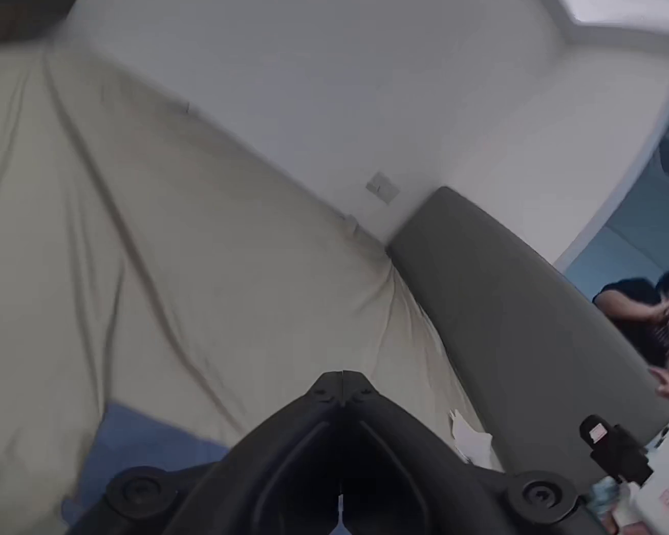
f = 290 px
1. Which has more distance from the camera: the surface at <215, 191> or the surface at <426, 96>? Tell me briefly.
The surface at <426, 96> is the farther one.
2. How far apart, point to point, are the surface at <164, 93> and the surface at <293, 343> (inches)? Roughly is fine. Tell me briefly.
48 in
3. Please tell me the depth of the surface at <298, 420> as seen from the camera. Use inches. Roughly is fine. Tell me briefly.
3 in.
4. Which of the surface at <348, 324> and the surface at <375, 145> is the camera farther from? Tell me briefly.
The surface at <375, 145>, by depth.
5. the depth at the surface at <293, 343> (inches)? Roughly is fine. Tell me briefly.
20 in from the camera.
6. Compute the depth of the surface at <164, 93> in camera coordinates. Use inches. Roughly is fine. Tell me briefly.
About 39 in from the camera.
7. How far does the surface at <348, 324> sit from the surface at <426, 96> (inches)? Roughly is fine. Tell me briefly.
Somewhere around 48 in.
8. Tell me the distance between the surface at <298, 420> and the surface at <215, 191>. Use inches. Roughly is fine. Tell me briefly.
Approximately 30 in.
